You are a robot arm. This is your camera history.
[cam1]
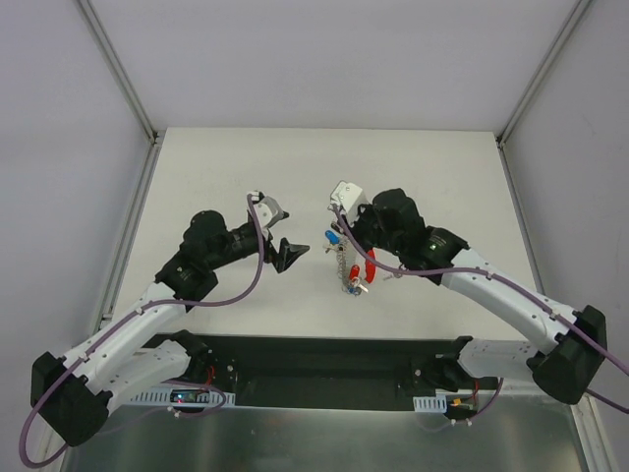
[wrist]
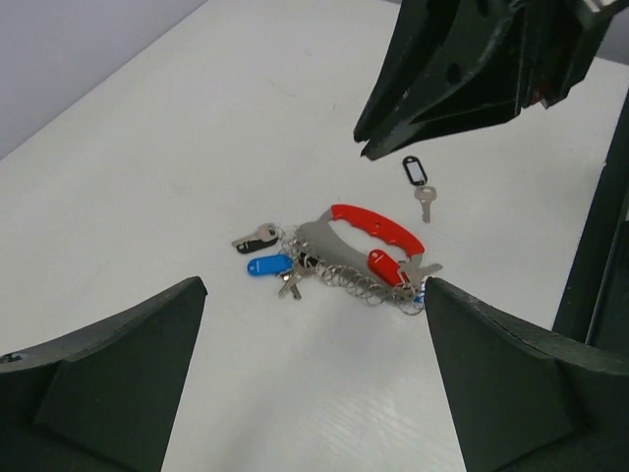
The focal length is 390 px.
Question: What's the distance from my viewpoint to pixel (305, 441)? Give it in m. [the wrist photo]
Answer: ~0.336m

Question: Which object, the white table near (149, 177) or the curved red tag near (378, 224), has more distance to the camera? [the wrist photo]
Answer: The white table

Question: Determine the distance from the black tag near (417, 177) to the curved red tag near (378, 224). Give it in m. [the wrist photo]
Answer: ~0.084m

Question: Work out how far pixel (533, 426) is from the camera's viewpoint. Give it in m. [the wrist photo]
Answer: ~0.075m

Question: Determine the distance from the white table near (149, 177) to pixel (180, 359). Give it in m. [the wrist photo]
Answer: ~0.434m

